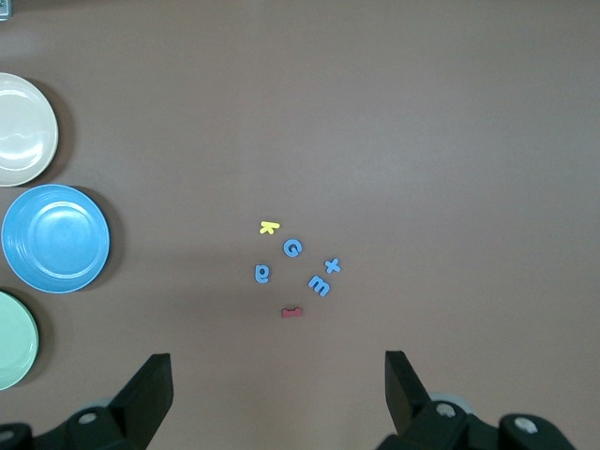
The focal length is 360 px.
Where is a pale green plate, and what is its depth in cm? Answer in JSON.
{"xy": [14, 338], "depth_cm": 68.4}
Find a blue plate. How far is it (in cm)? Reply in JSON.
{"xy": [55, 238], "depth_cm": 67.0}
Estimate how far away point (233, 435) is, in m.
0.70
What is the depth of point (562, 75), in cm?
62.3
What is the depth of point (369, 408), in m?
0.68
